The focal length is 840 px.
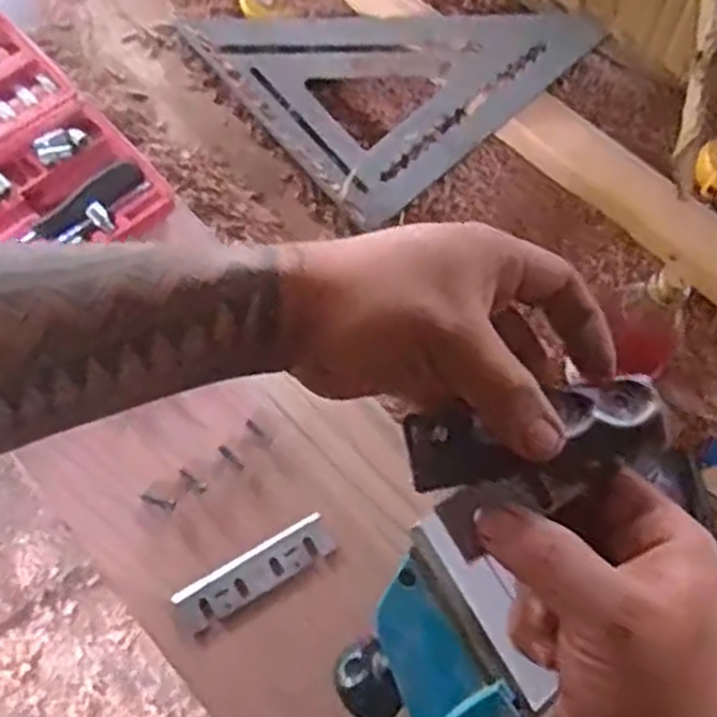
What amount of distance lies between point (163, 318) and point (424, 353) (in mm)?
103

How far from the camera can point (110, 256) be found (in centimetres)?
33.0

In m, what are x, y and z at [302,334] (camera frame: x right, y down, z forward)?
(-0.022, -0.009, 0.337)

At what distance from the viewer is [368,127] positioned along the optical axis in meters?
0.800

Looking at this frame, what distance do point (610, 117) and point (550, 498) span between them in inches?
22.21

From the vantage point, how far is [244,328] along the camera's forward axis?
335mm

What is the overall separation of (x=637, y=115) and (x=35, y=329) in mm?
665

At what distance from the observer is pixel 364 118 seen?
801 millimetres

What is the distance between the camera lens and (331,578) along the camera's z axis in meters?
0.569

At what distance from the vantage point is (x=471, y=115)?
0.772m

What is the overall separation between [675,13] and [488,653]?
1.612 feet

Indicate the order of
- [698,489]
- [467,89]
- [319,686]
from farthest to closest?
[467,89] > [698,489] > [319,686]

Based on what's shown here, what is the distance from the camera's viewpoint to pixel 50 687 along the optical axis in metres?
1.345

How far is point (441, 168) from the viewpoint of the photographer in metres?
0.773

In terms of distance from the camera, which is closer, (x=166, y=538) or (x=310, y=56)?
(x=166, y=538)

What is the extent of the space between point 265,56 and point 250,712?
592mm

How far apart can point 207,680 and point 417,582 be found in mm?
189

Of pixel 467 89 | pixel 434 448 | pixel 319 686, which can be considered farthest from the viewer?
pixel 467 89

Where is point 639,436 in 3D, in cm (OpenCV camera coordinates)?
(11.9, 3.3, 35.5)

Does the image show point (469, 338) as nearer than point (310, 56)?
Yes

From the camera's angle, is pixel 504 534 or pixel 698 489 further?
pixel 698 489

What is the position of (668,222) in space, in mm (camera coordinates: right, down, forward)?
(268, -118, 724)

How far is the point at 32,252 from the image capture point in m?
0.324
